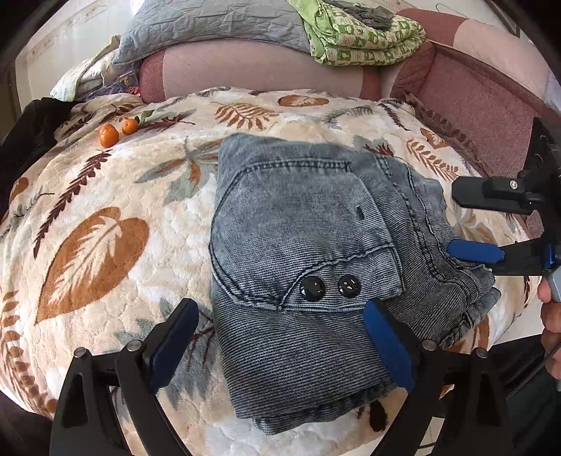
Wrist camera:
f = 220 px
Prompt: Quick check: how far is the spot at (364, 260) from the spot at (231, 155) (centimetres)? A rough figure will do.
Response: That's roughly 14 cm.

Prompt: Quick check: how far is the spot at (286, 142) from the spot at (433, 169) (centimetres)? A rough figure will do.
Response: That's roughly 30 cm.

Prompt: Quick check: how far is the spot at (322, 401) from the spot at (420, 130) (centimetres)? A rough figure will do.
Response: That's roughly 62 cm.

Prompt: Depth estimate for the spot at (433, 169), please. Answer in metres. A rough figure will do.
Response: Its depth is about 0.30 m.

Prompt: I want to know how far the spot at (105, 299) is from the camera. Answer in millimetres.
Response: The spot at (105, 299) sits about 119 mm away.

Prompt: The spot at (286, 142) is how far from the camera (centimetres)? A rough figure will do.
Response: Estimated at 18 cm.

